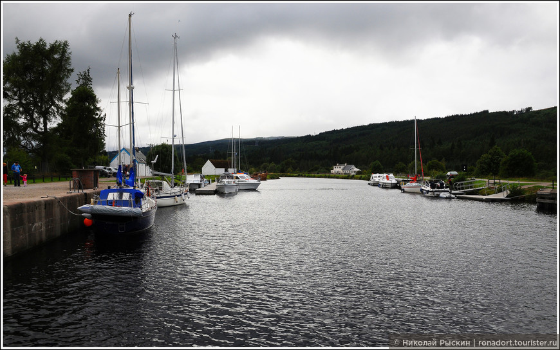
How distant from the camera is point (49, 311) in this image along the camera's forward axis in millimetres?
10961

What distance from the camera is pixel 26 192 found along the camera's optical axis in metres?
24.2

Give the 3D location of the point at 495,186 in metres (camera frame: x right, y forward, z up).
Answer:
(30.07, 51.03, -1.66)

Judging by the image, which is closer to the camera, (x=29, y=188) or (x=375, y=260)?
(x=375, y=260)

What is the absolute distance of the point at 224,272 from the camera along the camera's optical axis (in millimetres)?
15469

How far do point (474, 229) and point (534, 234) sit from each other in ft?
11.9

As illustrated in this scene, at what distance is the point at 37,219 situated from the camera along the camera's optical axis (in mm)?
18438

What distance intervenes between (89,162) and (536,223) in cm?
6047

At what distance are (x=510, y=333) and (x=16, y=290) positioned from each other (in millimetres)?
15511

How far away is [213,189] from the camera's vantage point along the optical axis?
61.8 meters

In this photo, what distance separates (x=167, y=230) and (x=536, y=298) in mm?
21130

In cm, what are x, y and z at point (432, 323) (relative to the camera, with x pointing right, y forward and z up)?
(446, 1071, -435)

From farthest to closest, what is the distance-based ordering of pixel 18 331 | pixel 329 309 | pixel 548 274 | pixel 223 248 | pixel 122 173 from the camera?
pixel 122 173 > pixel 223 248 > pixel 548 274 > pixel 329 309 > pixel 18 331

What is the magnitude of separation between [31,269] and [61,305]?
4620mm

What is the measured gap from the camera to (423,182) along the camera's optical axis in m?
63.9

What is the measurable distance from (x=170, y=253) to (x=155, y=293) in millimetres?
5845

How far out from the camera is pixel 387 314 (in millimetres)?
11328

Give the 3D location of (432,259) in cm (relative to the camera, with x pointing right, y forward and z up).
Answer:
(749, 1789, -414)

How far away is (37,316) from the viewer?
34.5ft

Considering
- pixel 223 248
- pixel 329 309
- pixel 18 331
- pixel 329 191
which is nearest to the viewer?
pixel 18 331

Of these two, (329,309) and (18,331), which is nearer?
(18,331)

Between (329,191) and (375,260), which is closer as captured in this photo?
(375,260)

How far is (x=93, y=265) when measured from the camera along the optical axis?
1595 cm
